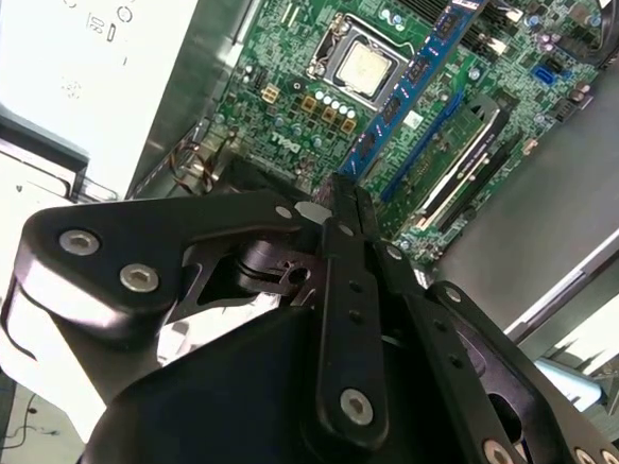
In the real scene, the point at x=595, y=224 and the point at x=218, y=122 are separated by 11 in, point to point.
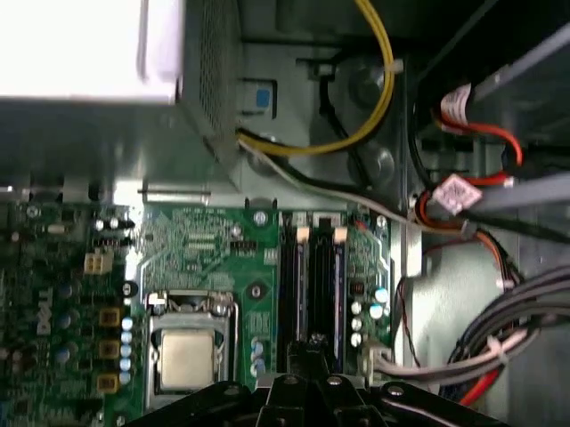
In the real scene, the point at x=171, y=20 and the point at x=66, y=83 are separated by 1 in, point to point.
